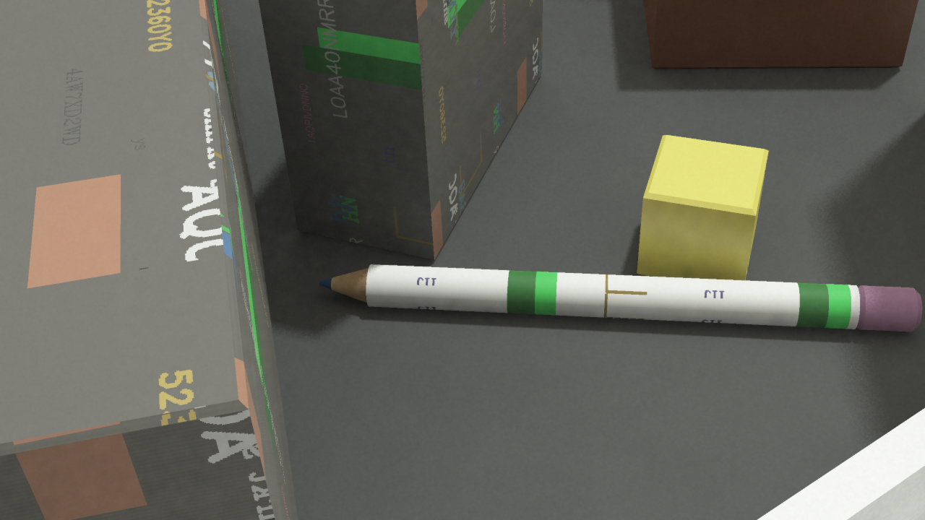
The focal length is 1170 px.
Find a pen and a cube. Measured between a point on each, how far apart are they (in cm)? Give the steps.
Pen: pixel (634, 297), depth ≈ 21.6 cm
Cube: pixel (701, 209), depth ≈ 21.5 cm
Gap in the image plane ≈ 2.0 cm
Depth gap = 21.6 - 21.5 = 0.1 cm
Straight-line distance = √(gap in the image plane² + depth gap²) = √(2.0² + 0.1²) = 2.0 cm
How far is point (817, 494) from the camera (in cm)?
16.0
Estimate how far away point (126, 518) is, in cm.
12.1
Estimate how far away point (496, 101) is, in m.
0.254
